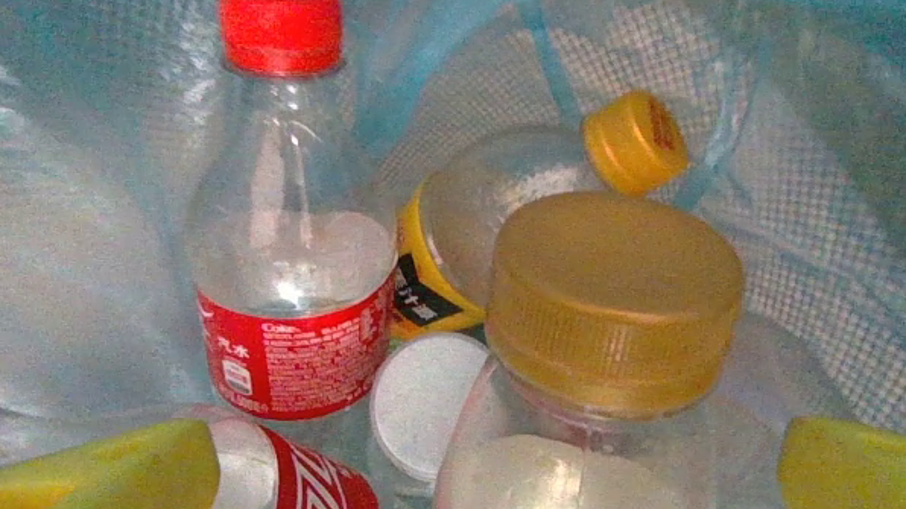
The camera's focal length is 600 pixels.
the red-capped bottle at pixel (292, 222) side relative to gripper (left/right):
Left.
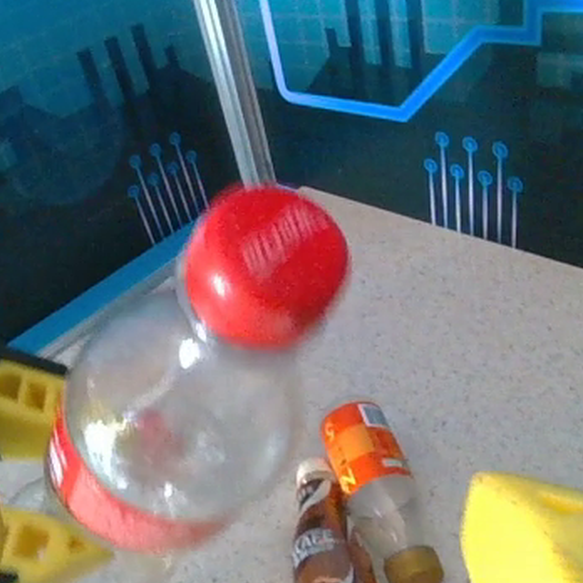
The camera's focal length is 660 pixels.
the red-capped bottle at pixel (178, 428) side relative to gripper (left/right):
Left.
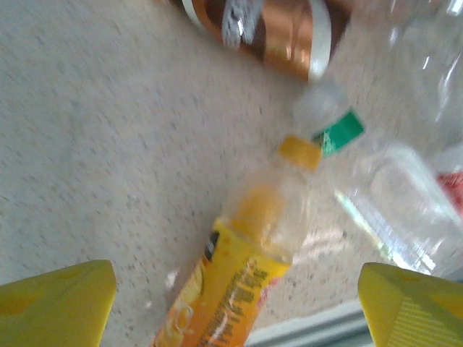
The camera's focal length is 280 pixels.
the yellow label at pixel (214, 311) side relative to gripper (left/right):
Left.
